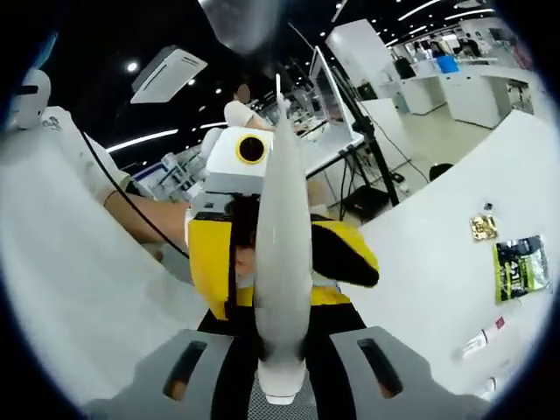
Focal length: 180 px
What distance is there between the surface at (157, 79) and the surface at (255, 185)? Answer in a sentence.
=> The distance is about 2565 mm.
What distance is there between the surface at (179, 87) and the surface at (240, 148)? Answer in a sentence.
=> The distance is about 3045 mm.
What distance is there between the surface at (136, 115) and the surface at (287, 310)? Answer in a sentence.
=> The distance is about 3801 mm.
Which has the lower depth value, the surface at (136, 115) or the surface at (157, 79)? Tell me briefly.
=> Should be the surface at (157, 79).
